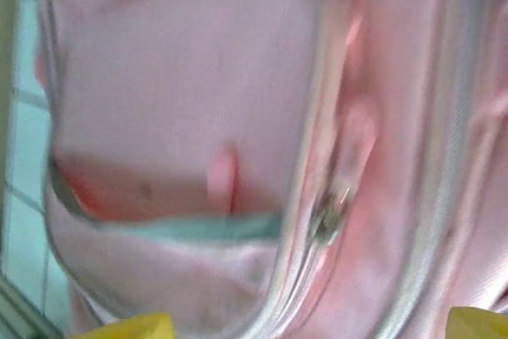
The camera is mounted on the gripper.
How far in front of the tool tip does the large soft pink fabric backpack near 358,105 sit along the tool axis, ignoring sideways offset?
8 centimeters.
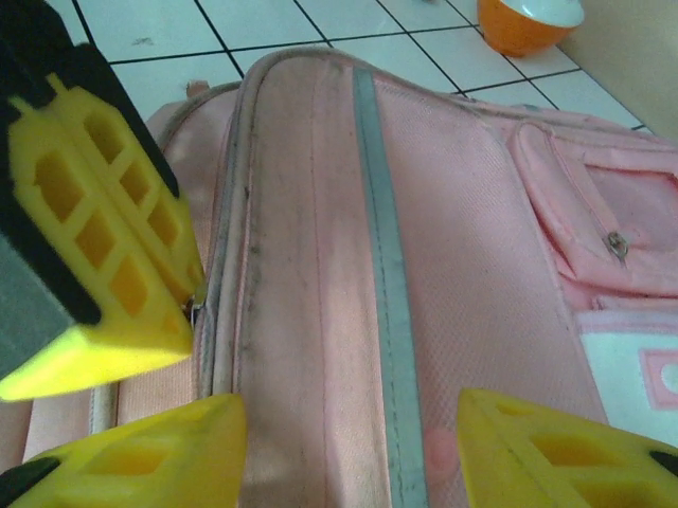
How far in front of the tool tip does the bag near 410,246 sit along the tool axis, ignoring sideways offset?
7 centimeters.
